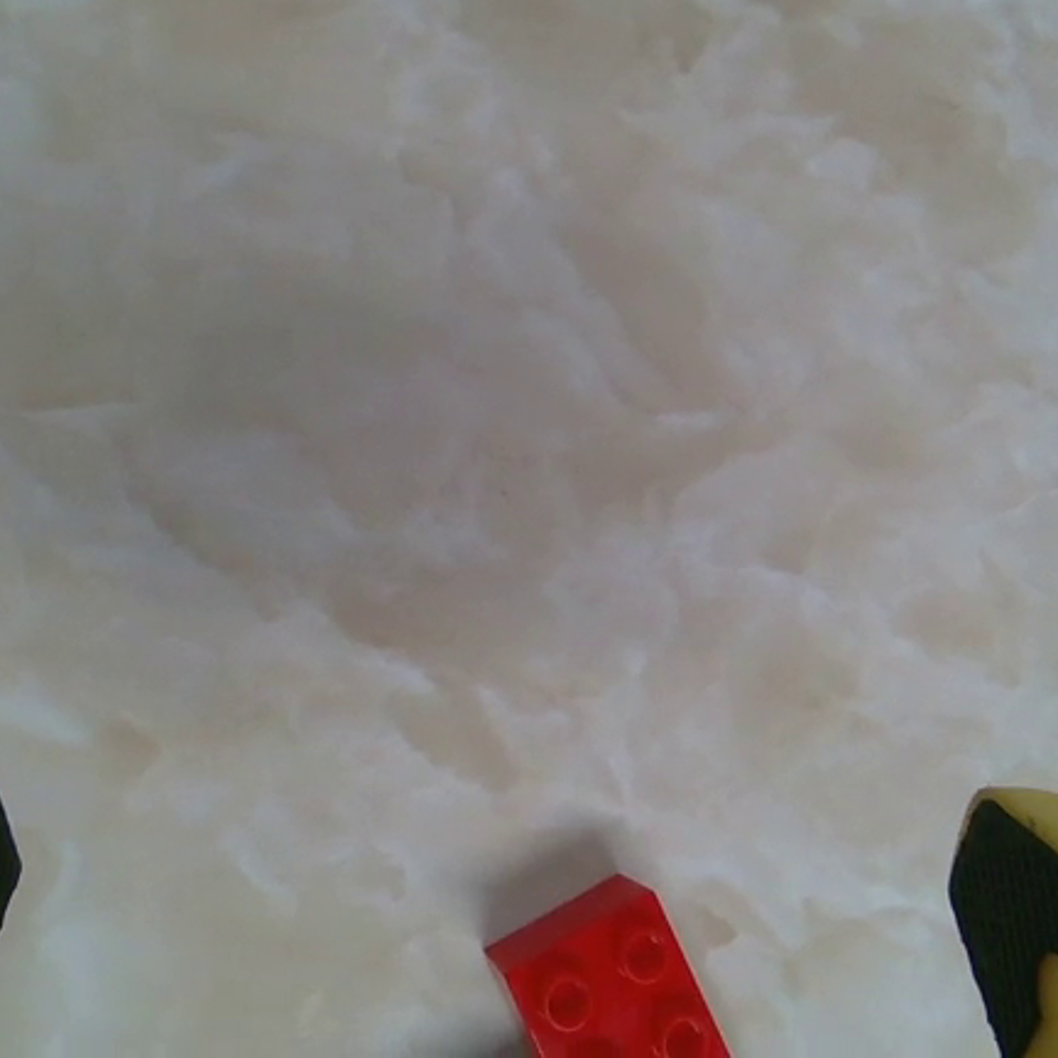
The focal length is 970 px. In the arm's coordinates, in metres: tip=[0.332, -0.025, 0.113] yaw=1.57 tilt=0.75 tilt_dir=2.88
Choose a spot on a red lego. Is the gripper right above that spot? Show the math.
Red lego: pixel (598, 978)
Spot straight below the gripper: (358, 782)
Error right in the picture ≈ 0.042 m
Error up in the picture ≈ -0.033 m
Picture right, in the arm's axes = (cos(yaw), sin(yaw)) = (cos(1.57), sin(1.57)) = (0.001, 1.000)
Picture up, in the arm's axes = (-sin(yaw), cos(yaw)) = (-1.000, 0.001)
Move = error right × picture right + error up × picture up = 0.042 × (0.001, 1.000) + (-0.033) × (-1.000, 0.001) = (0.033, 0.042) m
Target = tip + move = (0.332, -0.025) + (0.033, 0.042) = (0.365, 0.017) m
Distance to move = √(0.033² + 0.042²) = 0.053 m
Lined up (within 0.02 m)? 0.053 ≥ 0.02, so no
